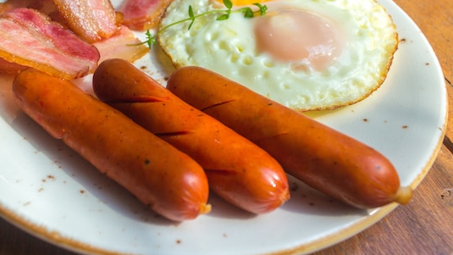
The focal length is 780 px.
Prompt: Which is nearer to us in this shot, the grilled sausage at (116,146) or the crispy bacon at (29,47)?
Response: the grilled sausage

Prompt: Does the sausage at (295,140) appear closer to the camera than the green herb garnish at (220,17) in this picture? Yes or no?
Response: yes

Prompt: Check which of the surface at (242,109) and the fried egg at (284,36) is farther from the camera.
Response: the fried egg at (284,36)

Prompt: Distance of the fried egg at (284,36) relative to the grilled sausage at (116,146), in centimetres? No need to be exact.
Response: 12 cm

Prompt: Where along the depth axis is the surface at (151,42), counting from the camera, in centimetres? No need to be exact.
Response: 42 cm

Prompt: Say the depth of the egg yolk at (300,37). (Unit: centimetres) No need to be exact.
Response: 41 cm

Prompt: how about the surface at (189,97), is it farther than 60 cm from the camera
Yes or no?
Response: no

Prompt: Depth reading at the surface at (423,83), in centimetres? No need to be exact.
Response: 39 cm

